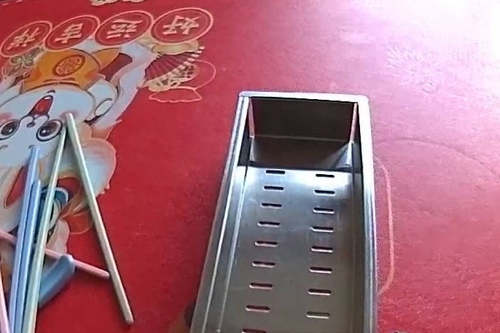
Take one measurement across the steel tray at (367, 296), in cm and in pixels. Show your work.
Real span ≈ 9.5 cm
Edge pixels: (197, 296), (375, 318)
Span in pixels = √((375 − 197)² + (318 − 296)²) = 179 px
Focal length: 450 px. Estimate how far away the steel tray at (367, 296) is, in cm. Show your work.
Depth = focal length × real span / span in pixels = 450 × 9.5 / 179 = 23.9 cm
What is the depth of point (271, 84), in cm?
39.6
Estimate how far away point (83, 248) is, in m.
0.32
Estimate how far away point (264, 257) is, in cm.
29.1
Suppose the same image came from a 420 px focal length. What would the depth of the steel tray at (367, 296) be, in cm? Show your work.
Depth = focal length × real span / span in pixels = 420 × 9.5 / 179 = 22.3 cm
